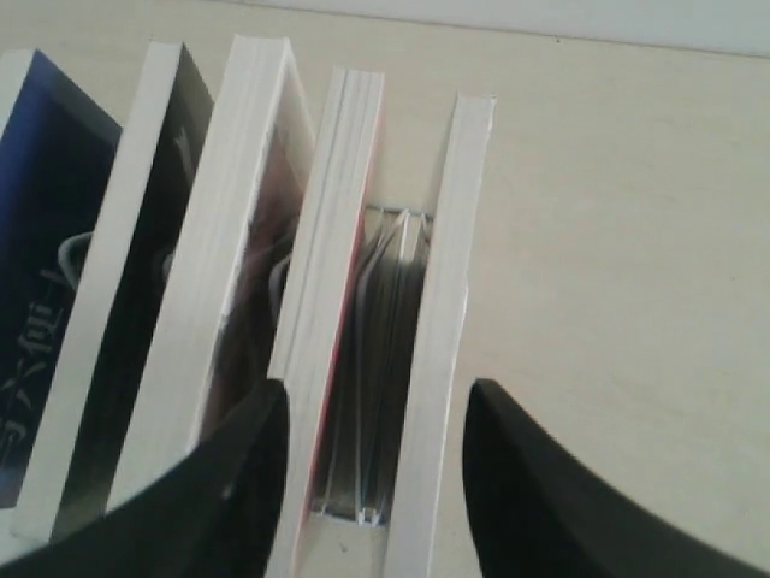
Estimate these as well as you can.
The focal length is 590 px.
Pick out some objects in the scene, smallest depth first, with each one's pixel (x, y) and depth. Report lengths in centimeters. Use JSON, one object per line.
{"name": "book", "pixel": [76, 450], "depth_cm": 15.8}
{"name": "book", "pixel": [442, 312], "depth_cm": 15.9}
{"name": "book", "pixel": [211, 343], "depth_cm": 16.2}
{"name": "book", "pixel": [317, 294], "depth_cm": 16.3}
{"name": "book", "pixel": [57, 145], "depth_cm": 20.7}

